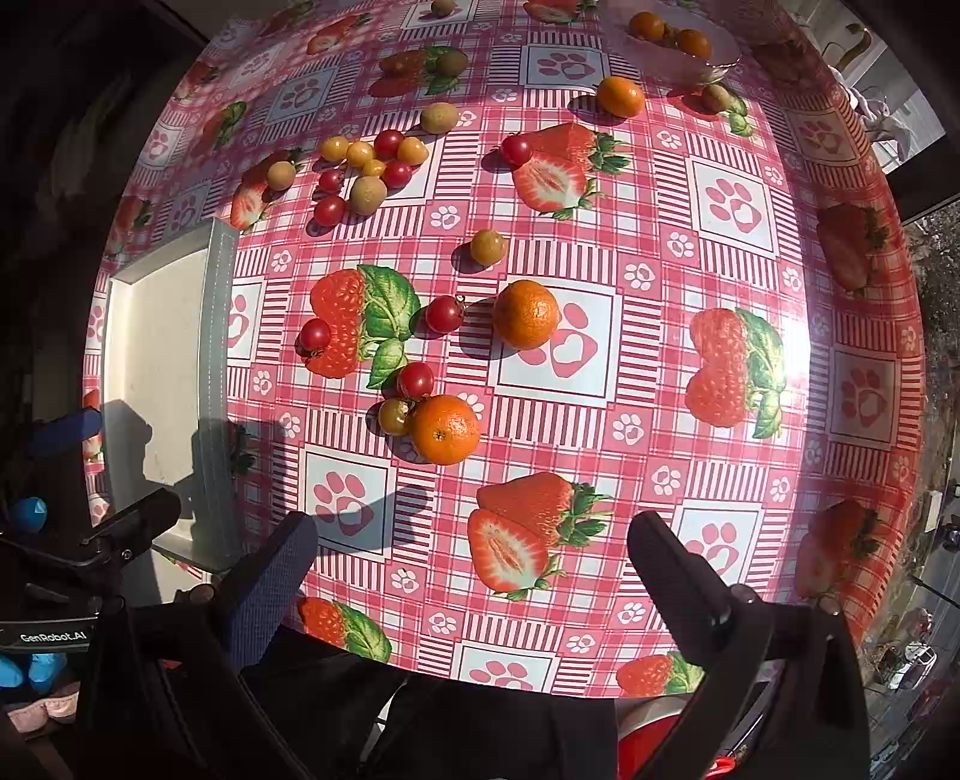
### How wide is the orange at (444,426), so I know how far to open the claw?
3.7 cm.

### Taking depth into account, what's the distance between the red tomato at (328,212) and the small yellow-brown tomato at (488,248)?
12.0 cm.

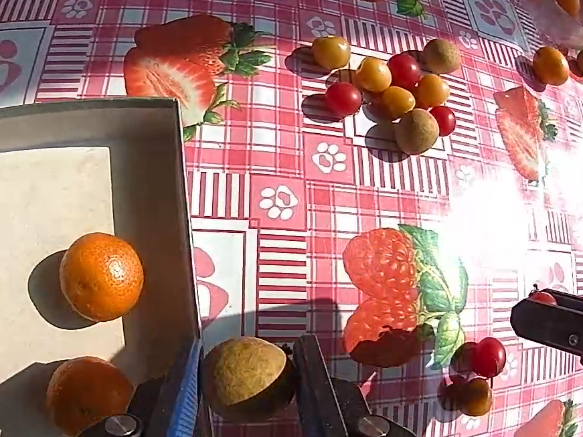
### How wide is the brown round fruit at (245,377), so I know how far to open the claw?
2.5 cm.

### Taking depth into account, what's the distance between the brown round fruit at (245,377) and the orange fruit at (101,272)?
8.1 cm.

